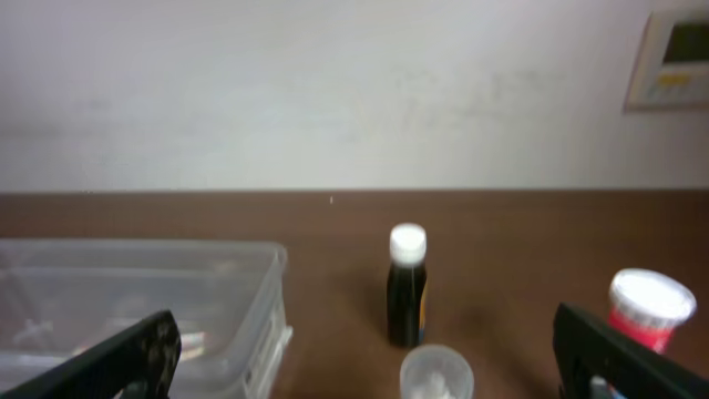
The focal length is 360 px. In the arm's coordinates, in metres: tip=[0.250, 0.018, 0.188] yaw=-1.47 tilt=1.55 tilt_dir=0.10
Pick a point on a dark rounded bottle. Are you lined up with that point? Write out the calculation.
Dark rounded bottle: pixel (407, 245)
Spot straight below the gripper: below the picture
Error right in the picture ≈ 0.039 m
Error up in the picture ≈ 0.176 m
Picture right, in the arm's axes = (cos(yaw), sin(yaw)) = (cos(-1.47), sin(-1.47)) = (0.101, -0.995)
Picture up, in the arm's axes = (-sin(yaw), cos(yaw)) = (0.995, 0.101)
Move = error right × picture right + error up × picture up = 0.039 × (0.101, -0.995) + 0.176 × (0.995, 0.101) = (0.179, -0.021) m
New position = tip + move = (0.250, 0.018) + (0.179, -0.021) = (0.429, -0.003) m
Length of the move = √(0.179² + (-0.021)²) = 0.180 m
Lined up (within 0.02 m)? 0.180 ≥ 0.02, so no
